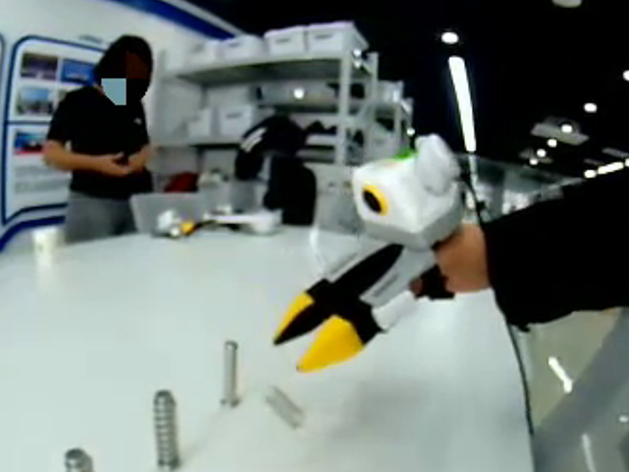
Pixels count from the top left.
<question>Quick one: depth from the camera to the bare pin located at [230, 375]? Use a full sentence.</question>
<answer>The bare pin located at [230, 375] sits 317 millimetres from the camera.</answer>
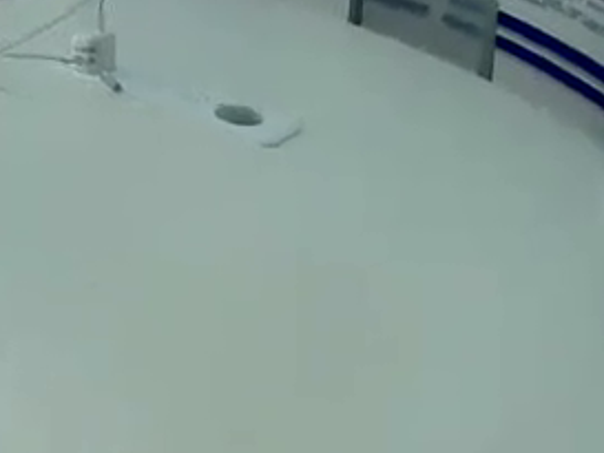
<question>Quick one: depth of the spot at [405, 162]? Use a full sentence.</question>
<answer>The spot at [405, 162] sits 389 millimetres from the camera.</answer>
